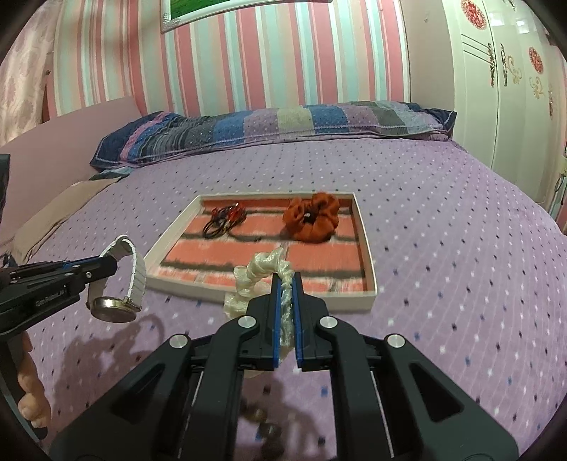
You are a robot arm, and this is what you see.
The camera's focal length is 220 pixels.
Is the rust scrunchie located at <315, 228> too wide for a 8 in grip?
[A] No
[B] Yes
A
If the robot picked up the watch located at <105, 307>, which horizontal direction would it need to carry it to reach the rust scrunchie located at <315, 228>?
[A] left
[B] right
B
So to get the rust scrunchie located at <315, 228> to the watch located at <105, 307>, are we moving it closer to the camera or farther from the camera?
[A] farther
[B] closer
B
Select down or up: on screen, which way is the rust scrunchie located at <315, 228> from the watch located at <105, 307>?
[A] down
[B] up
B
